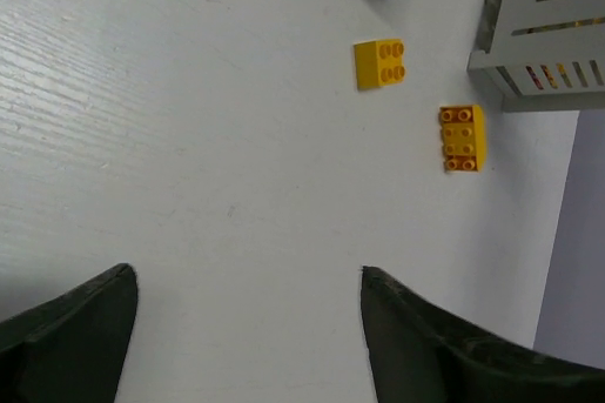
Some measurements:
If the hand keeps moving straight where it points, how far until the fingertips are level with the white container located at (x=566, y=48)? 0.287m.
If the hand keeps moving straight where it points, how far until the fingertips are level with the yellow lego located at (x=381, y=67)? 0.212m.
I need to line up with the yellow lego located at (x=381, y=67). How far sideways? Right: 0.087m.
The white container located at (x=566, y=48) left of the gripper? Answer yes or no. No.
